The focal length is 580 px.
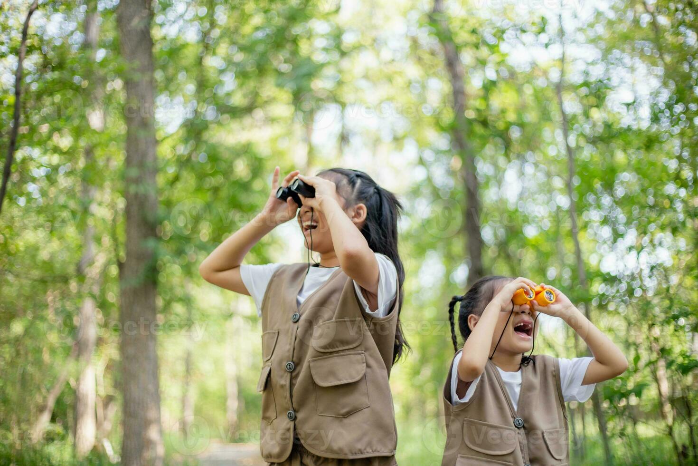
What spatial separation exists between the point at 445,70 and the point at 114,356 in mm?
7608

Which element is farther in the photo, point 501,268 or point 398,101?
point 398,101

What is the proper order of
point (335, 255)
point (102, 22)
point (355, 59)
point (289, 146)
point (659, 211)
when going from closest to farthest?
1. point (335, 255)
2. point (659, 211)
3. point (102, 22)
4. point (355, 59)
5. point (289, 146)

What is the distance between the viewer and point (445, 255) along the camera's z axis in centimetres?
1088

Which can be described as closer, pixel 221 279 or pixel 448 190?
pixel 221 279

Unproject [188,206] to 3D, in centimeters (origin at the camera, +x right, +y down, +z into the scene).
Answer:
(-154, -26, 558)

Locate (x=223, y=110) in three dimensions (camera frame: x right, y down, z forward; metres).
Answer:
(-1.30, -1.27, 6.05)

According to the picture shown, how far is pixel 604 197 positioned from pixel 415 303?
1164cm

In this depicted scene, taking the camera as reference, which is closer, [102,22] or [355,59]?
[102,22]

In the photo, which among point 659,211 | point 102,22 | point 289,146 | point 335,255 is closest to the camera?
point 335,255

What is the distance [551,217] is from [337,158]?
5.98 m

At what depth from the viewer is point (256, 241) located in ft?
8.07

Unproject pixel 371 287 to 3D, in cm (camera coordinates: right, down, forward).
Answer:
(8, 19, 202)

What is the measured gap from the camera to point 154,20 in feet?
17.4

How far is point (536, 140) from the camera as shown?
673 cm

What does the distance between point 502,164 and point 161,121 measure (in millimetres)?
4745

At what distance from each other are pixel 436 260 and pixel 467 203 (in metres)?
6.62

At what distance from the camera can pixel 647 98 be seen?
13.8 feet

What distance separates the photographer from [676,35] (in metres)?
3.86

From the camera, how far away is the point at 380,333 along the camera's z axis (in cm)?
211

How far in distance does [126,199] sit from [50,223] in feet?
2.18

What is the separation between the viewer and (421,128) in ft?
35.0

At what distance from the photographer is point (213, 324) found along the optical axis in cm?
912
